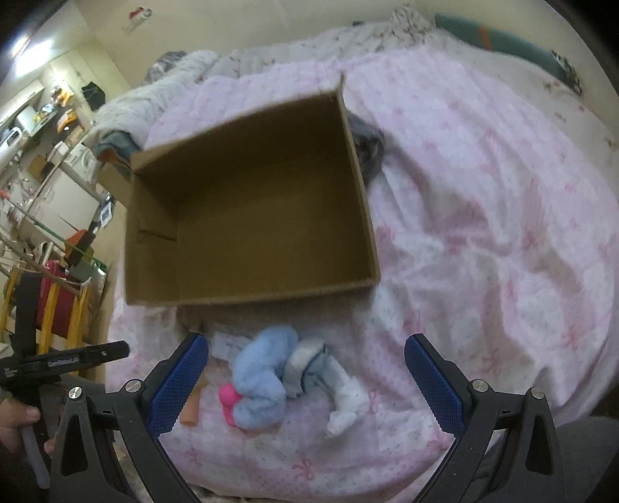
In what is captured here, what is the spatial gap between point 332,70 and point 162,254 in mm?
686

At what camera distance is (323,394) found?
20.7cm

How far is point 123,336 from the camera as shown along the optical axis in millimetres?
303

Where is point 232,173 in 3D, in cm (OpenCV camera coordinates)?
(-10.8, -13.7, 31.1)

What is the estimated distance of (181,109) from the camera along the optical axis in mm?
566

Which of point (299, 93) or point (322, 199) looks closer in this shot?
point (322, 199)

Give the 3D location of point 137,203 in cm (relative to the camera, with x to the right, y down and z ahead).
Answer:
(-22.8, -8.7, 25.3)

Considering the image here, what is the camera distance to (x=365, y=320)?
217 millimetres

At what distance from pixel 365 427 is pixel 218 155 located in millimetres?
345

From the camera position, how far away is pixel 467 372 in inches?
6.76

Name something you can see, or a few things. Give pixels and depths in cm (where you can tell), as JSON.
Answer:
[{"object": "blue cloth", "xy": [263, 371], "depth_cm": 17.3}, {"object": "white sock", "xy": [344, 398], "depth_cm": 17.9}, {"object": "drying rack", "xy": [47, 322]}, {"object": "empty cardboard box", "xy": [252, 201], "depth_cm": 30.4}]

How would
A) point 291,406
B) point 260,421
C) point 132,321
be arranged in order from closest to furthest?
point 260,421 → point 291,406 → point 132,321

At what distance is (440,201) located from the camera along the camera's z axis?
255 mm

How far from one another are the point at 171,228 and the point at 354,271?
27.5 centimetres

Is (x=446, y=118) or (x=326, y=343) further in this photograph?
(x=446, y=118)

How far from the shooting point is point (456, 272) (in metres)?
0.198

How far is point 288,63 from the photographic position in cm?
64.2

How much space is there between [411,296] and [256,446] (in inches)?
8.48
